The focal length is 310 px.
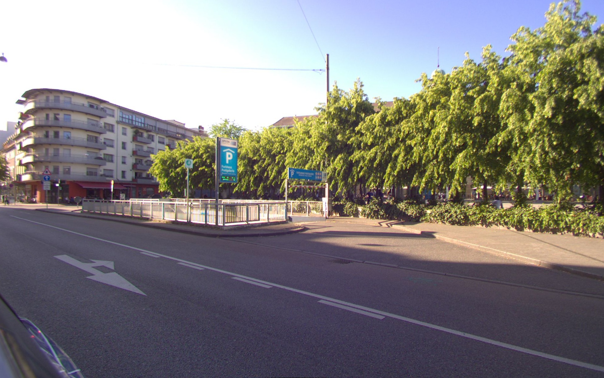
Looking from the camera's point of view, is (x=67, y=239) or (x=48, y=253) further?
(x=67, y=239)

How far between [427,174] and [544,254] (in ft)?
23.1

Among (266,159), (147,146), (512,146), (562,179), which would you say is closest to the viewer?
(562,179)

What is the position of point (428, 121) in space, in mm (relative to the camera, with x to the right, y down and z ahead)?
(6170, -3037, 14774)

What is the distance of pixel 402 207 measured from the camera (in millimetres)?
16907

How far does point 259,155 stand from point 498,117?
19.3m

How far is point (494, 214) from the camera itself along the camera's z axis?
1297cm

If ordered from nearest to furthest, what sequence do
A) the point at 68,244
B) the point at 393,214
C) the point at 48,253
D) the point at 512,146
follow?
the point at 48,253 → the point at 68,244 → the point at 512,146 → the point at 393,214

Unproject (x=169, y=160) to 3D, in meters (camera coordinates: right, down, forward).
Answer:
(-14.22, -3.00, 34.96)

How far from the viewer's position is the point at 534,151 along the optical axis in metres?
10.8

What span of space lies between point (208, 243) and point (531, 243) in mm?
10188

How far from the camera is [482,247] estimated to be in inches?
357

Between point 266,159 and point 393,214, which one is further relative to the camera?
point 266,159

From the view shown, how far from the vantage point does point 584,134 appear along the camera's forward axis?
10.1m

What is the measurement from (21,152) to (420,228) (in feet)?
239

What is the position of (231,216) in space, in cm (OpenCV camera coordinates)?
(-287, 120, 1363)

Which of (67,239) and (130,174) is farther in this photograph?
(130,174)

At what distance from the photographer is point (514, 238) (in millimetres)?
10351

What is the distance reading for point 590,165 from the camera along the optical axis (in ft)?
35.0

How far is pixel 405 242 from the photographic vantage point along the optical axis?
10.4m

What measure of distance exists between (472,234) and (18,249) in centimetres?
1442

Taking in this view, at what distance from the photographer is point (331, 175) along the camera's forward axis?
2044 centimetres

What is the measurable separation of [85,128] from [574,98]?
62.3 m
